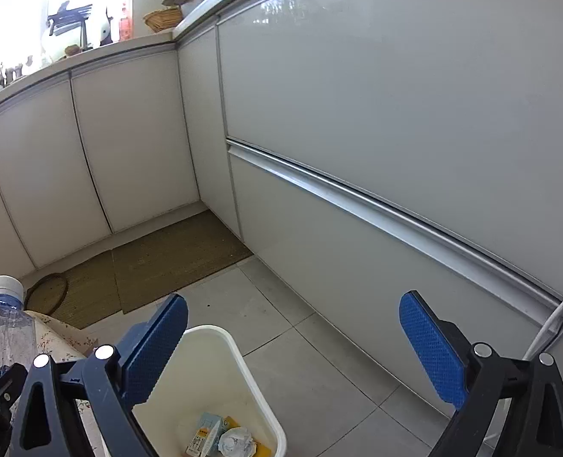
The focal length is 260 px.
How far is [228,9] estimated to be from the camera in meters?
0.405

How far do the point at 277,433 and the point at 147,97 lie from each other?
0.985 m

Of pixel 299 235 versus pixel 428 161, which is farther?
pixel 299 235

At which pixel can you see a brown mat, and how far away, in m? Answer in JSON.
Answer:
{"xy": [171, 261], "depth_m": 0.882}

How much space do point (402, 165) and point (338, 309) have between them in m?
0.322

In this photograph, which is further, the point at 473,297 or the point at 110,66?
the point at 110,66

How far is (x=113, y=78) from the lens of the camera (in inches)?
25.67

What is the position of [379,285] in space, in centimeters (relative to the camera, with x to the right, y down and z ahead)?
(14.5, 8.5, 36.7)

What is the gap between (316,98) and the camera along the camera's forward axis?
1.099ft

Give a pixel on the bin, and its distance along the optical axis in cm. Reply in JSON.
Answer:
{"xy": [202, 382], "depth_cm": 38.8}

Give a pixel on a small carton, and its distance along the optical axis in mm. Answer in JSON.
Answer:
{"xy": [206, 438], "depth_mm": 345}

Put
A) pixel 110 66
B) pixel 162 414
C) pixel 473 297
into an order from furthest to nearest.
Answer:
pixel 110 66 > pixel 162 414 > pixel 473 297

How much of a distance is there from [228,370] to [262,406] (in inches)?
6.05

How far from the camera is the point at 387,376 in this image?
49.4cm

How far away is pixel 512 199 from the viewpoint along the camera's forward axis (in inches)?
6.68

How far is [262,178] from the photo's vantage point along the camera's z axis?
54.7 cm

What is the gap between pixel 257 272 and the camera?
81.9 cm

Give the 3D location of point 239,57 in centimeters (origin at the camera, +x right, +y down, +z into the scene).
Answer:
(-8.8, -34.3, 44.5)

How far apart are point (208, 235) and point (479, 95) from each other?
962mm

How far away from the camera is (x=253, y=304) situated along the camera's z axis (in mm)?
713
